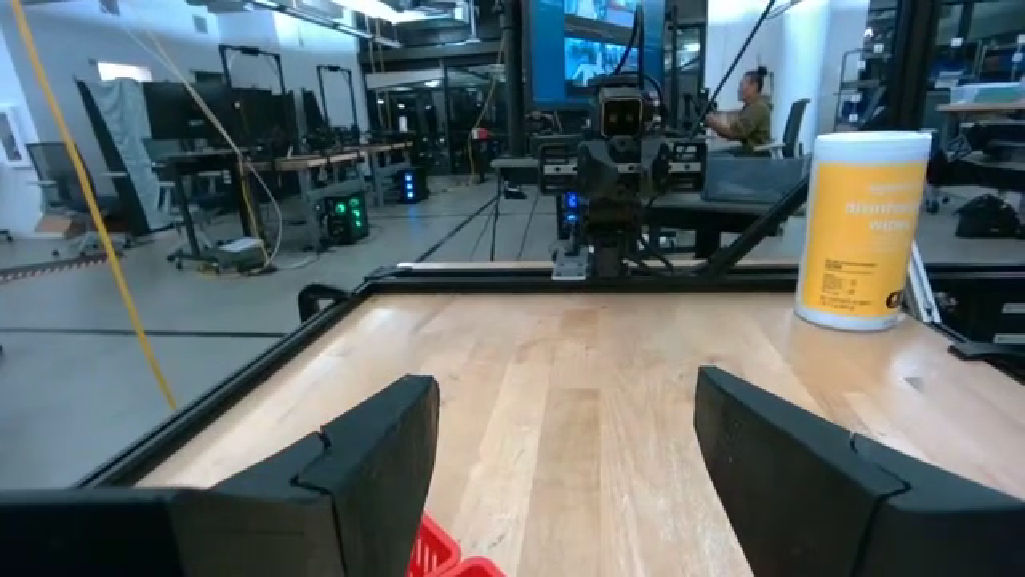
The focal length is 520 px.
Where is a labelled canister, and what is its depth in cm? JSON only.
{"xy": [870, 162], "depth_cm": 52.4}
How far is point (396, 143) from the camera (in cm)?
570.2
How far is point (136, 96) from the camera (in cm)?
411.0
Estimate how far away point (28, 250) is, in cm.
471.1
